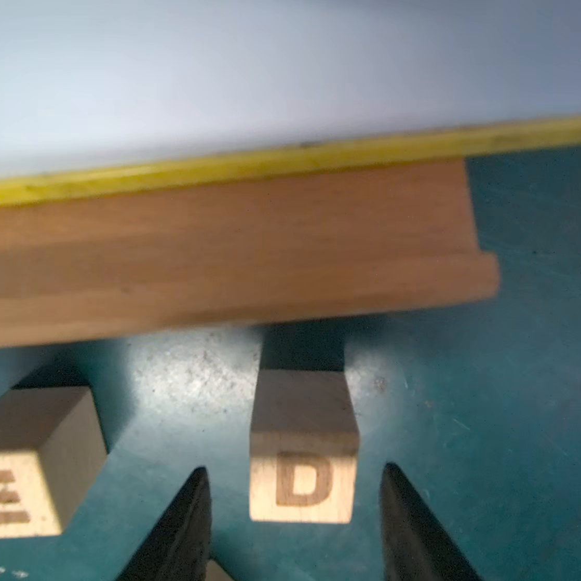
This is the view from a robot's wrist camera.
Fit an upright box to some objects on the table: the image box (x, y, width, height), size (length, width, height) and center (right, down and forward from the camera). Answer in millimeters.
- wooden letter block: [250, 370, 109, 153]; [32, 29, 31]; [3, 42, 109] mm

